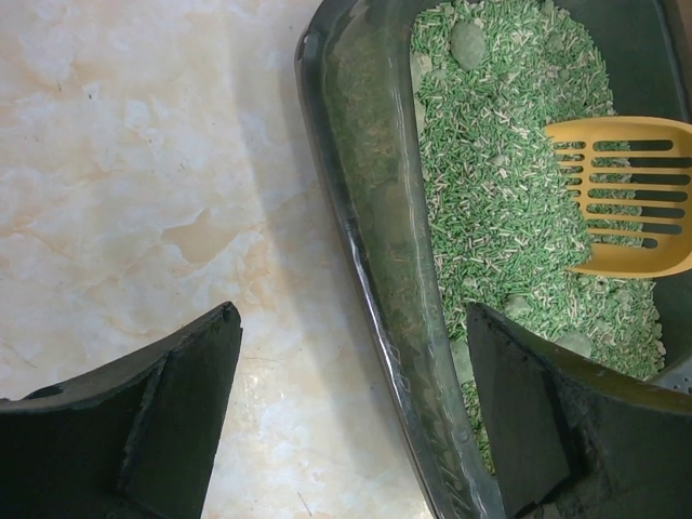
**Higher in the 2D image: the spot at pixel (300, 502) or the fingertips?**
The fingertips.

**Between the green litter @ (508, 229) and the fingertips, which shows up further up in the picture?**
The green litter @ (508, 229).

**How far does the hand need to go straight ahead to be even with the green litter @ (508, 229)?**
10.8 cm.

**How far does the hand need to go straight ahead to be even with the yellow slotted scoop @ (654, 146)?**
15.4 cm.

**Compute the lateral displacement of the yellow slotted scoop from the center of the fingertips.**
19.6 cm right.

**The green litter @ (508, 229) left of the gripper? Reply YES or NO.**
NO.

